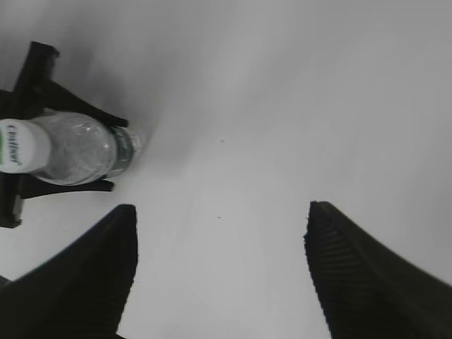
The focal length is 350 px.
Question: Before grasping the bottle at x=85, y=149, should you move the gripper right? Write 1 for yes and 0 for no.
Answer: 0

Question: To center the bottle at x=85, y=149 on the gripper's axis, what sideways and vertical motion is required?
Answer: 10.1 cm to the left / 2.9 cm down

